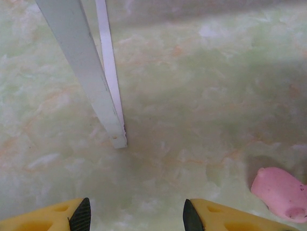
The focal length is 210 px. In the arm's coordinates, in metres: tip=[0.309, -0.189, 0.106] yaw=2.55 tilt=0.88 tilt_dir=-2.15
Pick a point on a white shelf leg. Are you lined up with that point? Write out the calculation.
White shelf leg: at (94, 86)
Where the gripper would land if it went straight down: (139, 203)
Error right in the image ≈ -0.020 m
Error up in the image ≈ 0.047 m
Image right, in the arm's axes = (cos(yaw), sin(yaw)) = (cos(2.55), sin(2.55)) = (-0.830, 0.558)
Image up, in the arm's axes = (-sin(yaw), cos(yaw)) = (-0.558, -0.830)
Move = error right × image right + error up × image up = -0.020 × (-0.830, 0.558) + 0.047 × (-0.558, -0.830) = (-0.010, -0.050) m
Goal = tip + move = (0.309, -0.189) + (-0.010, -0.050) = (0.299, -0.239) m
Distance to move = √((-0.010)² + (-0.050)²) = 0.051 m
Lined up (within 0.02 m)? 0.051 ≥ 0.02, so no
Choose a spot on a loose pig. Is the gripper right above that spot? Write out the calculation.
Loose pig: at (280, 193)
Where the gripper would land if it went straight down: (139, 203)
Error right in the image ≈ 0.106 m
Error up in the image ≈ 0.007 m
Image right, in the arm's axes = (cos(yaw), sin(yaw)) = (cos(2.55), sin(2.55)) = (-0.830, 0.558)
Image up, in the arm's axes = (-sin(yaw), cos(yaw)) = (-0.558, -0.830)
Move = error right × image right + error up × image up = 0.106 × (-0.830, 0.558) + 0.007 × (-0.558, -0.830) = (-0.092, 0.053) m
Goal = tip + move = (0.309, -0.189) + (-0.092, 0.053) = (0.217, -0.136) m
Distance to move = √((-0.092)² + 0.053²) = 0.106 m
Lined up (within 0.02 m)? 0.106 ≥ 0.02, so no
